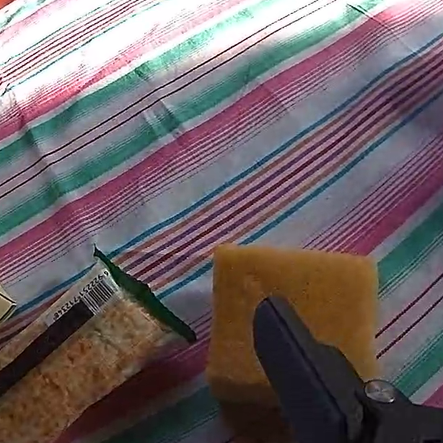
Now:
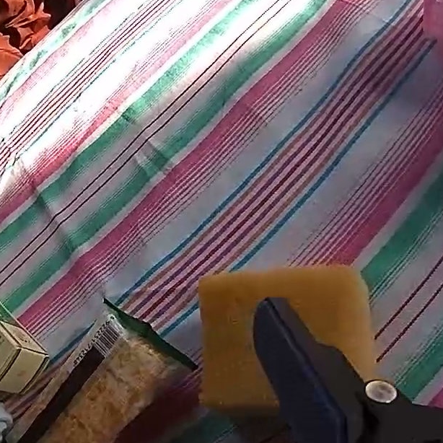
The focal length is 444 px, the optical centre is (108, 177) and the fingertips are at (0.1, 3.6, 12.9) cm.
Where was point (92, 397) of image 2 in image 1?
[72, 357]
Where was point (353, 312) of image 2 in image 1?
[365, 301]
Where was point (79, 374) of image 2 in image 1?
[58, 329]
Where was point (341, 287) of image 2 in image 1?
[358, 275]
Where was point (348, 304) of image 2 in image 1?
[362, 292]
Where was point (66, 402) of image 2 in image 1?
[39, 359]
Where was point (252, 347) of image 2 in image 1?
[252, 338]
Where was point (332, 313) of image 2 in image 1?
[348, 297]
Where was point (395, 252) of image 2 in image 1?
[400, 259]
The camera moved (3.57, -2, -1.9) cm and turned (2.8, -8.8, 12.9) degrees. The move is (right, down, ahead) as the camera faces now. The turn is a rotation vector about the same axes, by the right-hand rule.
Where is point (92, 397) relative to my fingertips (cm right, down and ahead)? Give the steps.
Match in image 1: (72, 357)
Lens distortion: large, but it has little effect on this depth
With the camera's turn undone = (72, 357) rotated by (-2.8, 8.8, -12.9) degrees = (185, 380)
Shift in x = 185 − 92 = 93 px
Pixels from centre = 185 − 108 = 77 px
Depth = (focal length × move right − pixels from centre × move ahead) / shift = (444 × 3.57 − 77 × (-1.9)) / 93 = (1585.08 − (-146.3)) / 93 = 1731.38 / 93 = 18.6 cm
Right of the camera ≈ -0.7 cm
Down from the camera ≈ 10.1 cm
From the fingertips = (right, down, depth) − fingertips = (-0.7, 10.1, 18.6) − (0.1, 3.6, 12.9) = (-0.8, 6.5, 5.7) cm
If I closed now, would that point be between the fingertips? no
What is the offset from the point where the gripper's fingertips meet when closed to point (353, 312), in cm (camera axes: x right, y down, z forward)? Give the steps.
Match in image 1: (365, 301)
Lens distortion: too large to triangulate
Depth ≈ 13.2 cm
Right of the camera ≈ 8.5 cm
Down from the camera ≈ 4.7 cm
From the fingertips = (right, down, depth) − fingertips = (8.5, 4.7, 13.2) − (0.1, 3.6, 12.9) = (8.4, 1.1, 0.3) cm
If I closed now, would that point be between the fingertips? no
